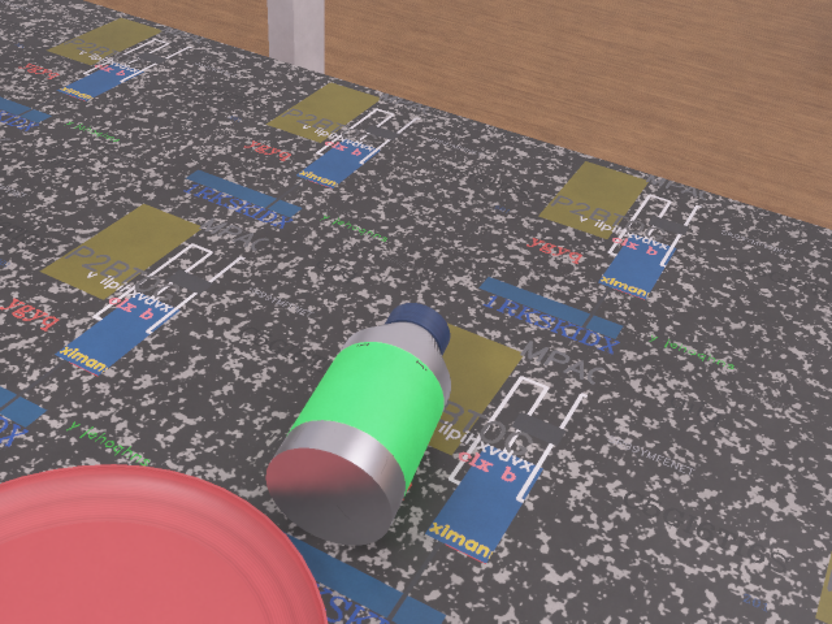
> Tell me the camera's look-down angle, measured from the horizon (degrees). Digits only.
39
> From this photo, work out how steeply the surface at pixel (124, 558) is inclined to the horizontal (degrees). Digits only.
0
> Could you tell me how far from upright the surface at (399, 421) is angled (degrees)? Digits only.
48
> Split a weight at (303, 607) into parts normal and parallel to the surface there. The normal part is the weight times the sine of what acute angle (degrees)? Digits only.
60
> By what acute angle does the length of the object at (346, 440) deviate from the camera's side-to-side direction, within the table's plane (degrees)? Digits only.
71
